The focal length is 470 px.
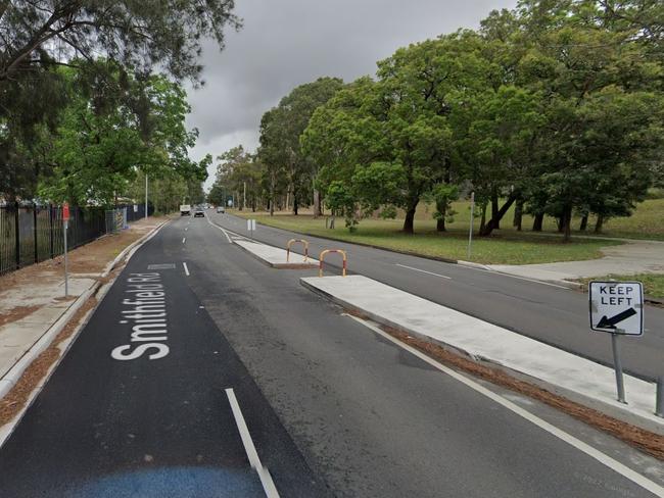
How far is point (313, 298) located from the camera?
36.2 ft

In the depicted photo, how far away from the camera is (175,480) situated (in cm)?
363

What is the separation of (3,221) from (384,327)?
37.5ft

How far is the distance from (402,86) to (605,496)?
32421 millimetres

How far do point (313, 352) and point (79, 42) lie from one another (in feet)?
34.4

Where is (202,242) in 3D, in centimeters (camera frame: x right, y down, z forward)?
(-744, -38, 2736)

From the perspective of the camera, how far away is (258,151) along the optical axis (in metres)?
73.6

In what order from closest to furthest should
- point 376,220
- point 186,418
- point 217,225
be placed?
point 186,418
point 217,225
point 376,220

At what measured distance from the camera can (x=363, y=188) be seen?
32875 mm

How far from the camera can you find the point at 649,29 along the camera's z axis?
24.9 meters

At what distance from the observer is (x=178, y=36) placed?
449 inches

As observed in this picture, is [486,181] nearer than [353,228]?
Yes

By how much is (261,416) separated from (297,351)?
2.22m

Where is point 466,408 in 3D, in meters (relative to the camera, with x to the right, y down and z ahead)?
(1.41, 1.68, 4.98)

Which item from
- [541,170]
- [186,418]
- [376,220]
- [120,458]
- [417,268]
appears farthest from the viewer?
[376,220]

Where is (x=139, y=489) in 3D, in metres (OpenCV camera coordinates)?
(-1.42, 1.78, 3.51)

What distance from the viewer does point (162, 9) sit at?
980 centimetres

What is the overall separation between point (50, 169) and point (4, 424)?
61.6ft

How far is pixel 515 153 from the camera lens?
30828 mm

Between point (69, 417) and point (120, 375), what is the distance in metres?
1.20

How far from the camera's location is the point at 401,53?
112ft

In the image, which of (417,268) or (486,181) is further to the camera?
(486,181)

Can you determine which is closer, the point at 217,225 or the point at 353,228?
the point at 353,228
